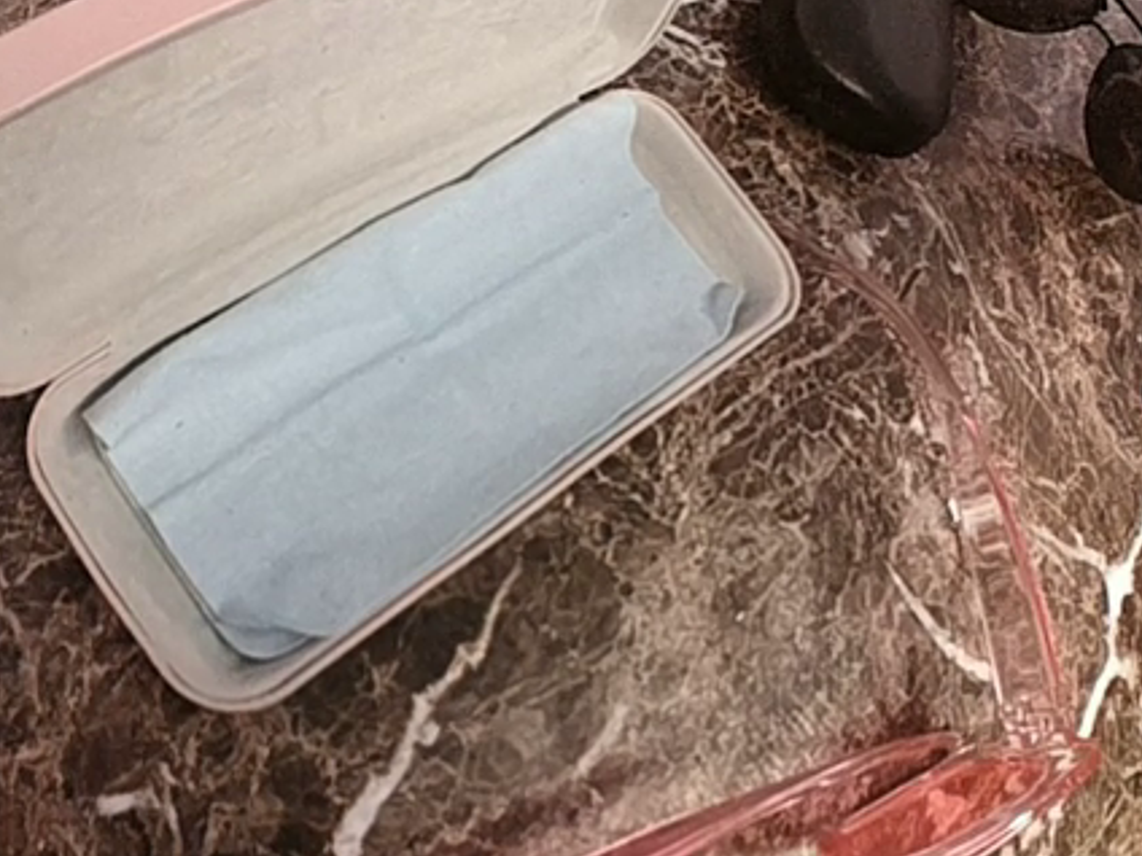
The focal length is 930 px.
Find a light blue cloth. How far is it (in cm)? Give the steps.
Location: (343, 426)
Edges: (344, 243), (502, 509)
Size in the image = √((502 - 344)² + (509 - 243)²) = 309 px
Real size ≈ 5.9 cm
Depth = focal length × real size / size in the image = 930 × 5.9 / 309 = 17.8 cm
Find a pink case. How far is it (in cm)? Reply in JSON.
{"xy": [251, 76], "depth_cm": 13.6}
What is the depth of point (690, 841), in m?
0.18
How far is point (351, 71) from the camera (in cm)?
15.4
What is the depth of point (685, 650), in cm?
19.1
